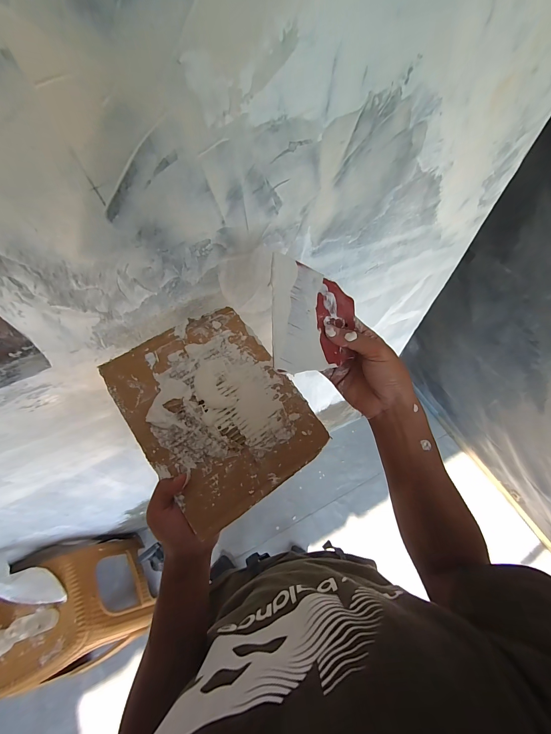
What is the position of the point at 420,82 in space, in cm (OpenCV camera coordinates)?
(17.6, -34.2, 36.8)

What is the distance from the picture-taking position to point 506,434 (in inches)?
44.74

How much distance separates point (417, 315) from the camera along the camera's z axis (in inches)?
34.42

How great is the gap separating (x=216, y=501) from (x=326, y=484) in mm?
1195

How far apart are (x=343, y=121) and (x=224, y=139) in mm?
152

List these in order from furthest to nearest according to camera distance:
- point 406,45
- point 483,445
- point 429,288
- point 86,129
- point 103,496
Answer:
point 483,445 > point 103,496 > point 429,288 > point 406,45 > point 86,129

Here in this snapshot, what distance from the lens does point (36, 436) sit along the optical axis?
53.7cm

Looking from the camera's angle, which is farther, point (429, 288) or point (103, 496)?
point (103, 496)

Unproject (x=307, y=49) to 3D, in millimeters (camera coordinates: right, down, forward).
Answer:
(32, -305, 297)

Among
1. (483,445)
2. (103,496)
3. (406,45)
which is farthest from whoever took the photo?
(483,445)

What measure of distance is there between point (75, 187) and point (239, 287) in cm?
23.4

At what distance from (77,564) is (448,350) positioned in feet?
4.980

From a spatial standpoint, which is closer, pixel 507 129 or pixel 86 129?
pixel 86 129

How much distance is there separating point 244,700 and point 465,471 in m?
1.624

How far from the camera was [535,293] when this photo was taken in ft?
2.493

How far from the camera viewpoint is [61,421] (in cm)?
53.7

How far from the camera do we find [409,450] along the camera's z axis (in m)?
0.319

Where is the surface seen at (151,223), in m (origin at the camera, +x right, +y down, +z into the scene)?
(-0.142, -0.165, 0.353)

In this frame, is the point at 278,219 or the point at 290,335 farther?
the point at 278,219

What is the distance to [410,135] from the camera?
415 mm

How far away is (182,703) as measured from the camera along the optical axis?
213mm

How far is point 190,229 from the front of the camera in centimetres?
37.8

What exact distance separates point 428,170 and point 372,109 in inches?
6.54
